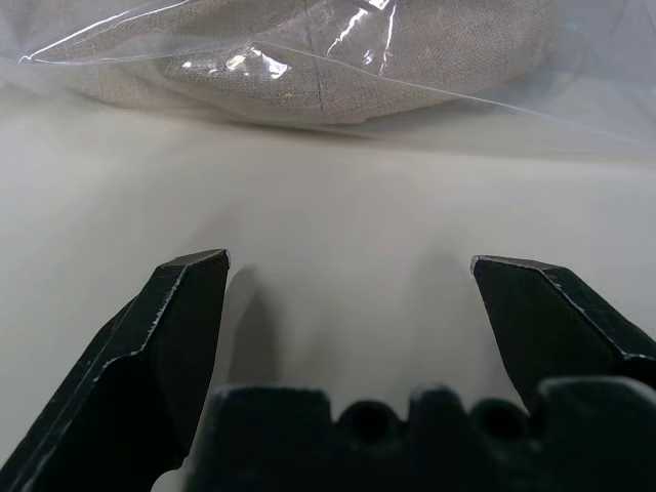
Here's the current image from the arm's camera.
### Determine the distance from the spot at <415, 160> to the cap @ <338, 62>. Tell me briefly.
Taking depth into account, the spot at <415, 160> and the cap @ <338, 62> are 4.3 centimeters apart.

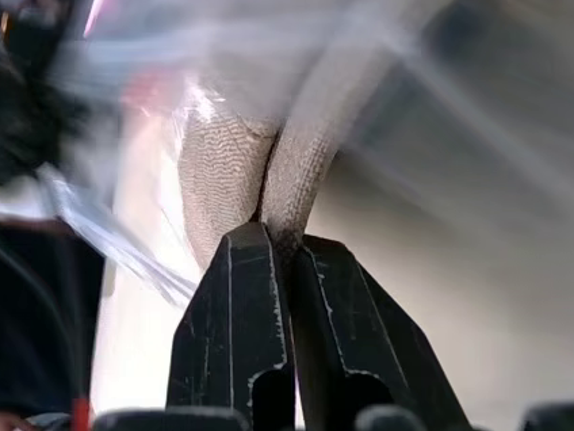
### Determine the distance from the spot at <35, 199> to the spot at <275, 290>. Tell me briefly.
Taking depth into account, the spot at <35, 199> and the spot at <275, 290> are 17.8 centimeters apart.

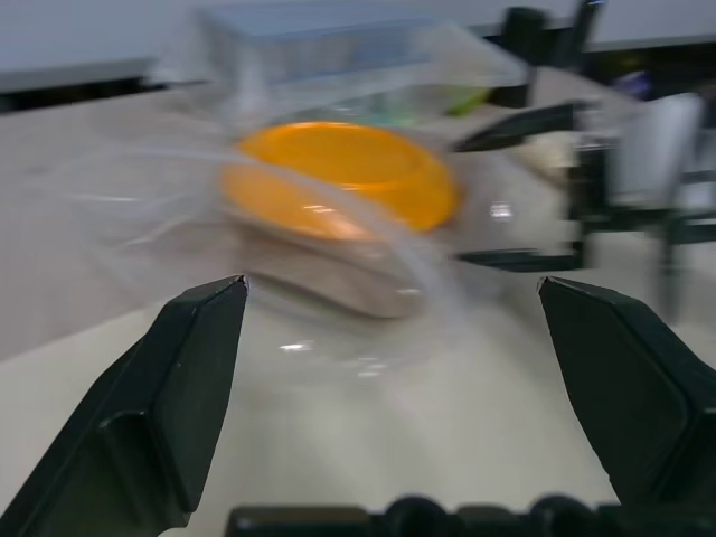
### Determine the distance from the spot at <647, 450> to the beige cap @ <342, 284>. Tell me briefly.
Taking depth into account, the spot at <647, 450> and the beige cap @ <342, 284> are 21.1 centimeters apart.

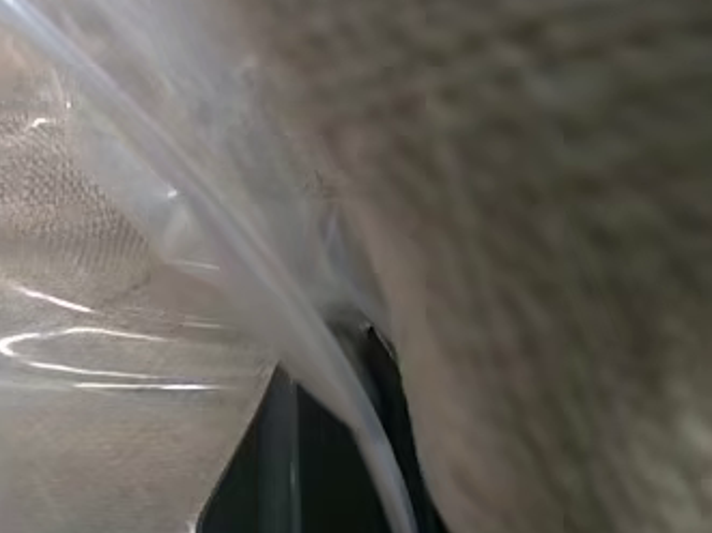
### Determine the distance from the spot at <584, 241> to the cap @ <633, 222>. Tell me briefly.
Taking depth into account, the spot at <584, 241> and the cap @ <633, 222> are 0.4 centimeters apart.

